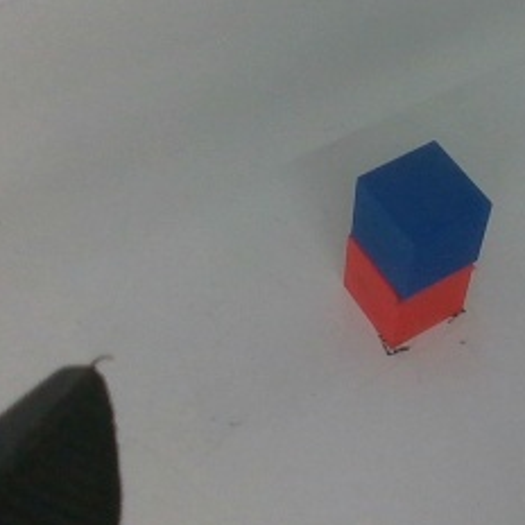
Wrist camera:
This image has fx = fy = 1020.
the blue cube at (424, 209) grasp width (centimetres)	6.8
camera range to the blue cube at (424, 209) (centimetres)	50.1
